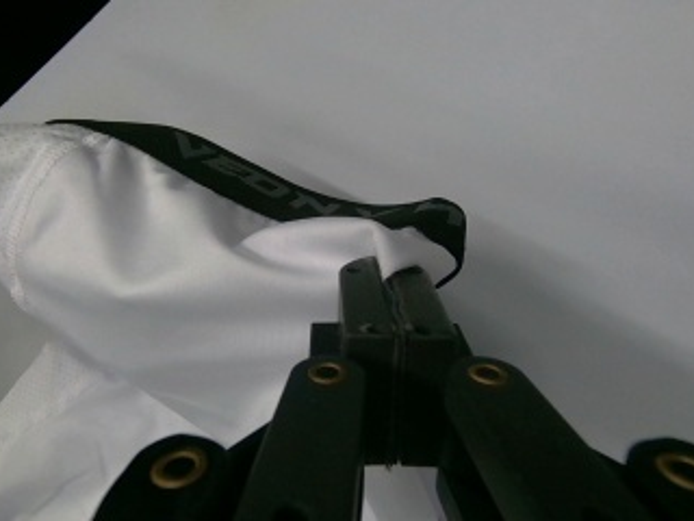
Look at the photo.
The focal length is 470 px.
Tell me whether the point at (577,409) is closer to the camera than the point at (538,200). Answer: Yes.
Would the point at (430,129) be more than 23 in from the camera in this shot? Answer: No.
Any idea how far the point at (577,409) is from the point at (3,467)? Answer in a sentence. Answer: distance from the point at (577,409) to the point at (3,467) is roughly 10.0 in
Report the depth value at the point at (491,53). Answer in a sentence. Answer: From the look of it, the point at (491,53) is 10.0 in from the camera.
